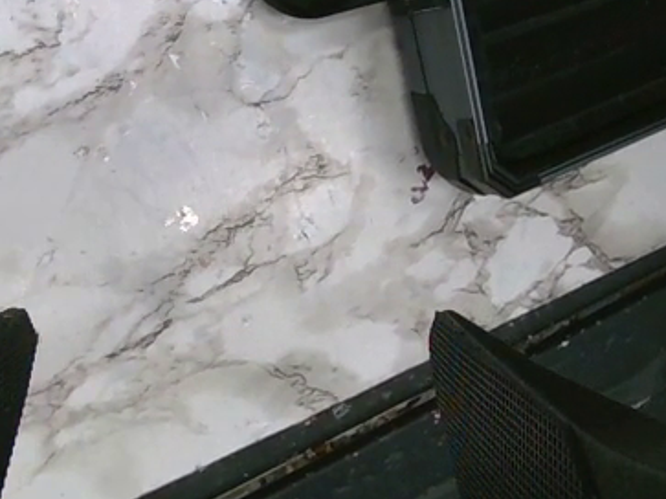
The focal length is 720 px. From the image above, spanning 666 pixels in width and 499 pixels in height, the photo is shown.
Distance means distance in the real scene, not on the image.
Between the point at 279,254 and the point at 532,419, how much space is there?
22.7 cm

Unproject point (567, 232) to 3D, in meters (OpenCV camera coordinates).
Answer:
(0.125, -0.009, 0.398)

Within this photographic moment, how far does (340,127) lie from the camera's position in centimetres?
32.0

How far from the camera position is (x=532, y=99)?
350 mm

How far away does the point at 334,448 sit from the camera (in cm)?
35.6

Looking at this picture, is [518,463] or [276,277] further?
[276,277]

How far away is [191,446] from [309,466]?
0.064 metres

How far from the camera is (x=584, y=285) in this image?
1.353 feet

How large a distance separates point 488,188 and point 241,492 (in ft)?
0.586

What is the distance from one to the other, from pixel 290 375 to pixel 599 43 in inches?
8.81

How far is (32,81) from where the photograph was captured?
0.255 m

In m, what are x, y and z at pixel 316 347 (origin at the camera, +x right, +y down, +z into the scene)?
(-0.008, 0.045, 0.336)

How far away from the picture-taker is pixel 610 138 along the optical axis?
13.15 inches

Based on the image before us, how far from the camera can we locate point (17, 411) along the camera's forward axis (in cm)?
13.5

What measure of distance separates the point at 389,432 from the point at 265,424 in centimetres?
7.2

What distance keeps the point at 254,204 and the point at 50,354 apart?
0.104 m

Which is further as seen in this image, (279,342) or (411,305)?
(411,305)

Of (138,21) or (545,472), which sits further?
(138,21)

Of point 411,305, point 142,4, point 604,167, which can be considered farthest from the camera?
point 604,167

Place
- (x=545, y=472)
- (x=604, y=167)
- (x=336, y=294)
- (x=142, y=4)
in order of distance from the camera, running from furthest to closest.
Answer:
(x=604, y=167), (x=336, y=294), (x=142, y=4), (x=545, y=472)

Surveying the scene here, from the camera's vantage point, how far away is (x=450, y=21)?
28.0 centimetres

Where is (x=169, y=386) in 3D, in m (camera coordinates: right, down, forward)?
(-0.070, 0.059, 0.305)

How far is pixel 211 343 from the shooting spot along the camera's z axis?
0.311 meters
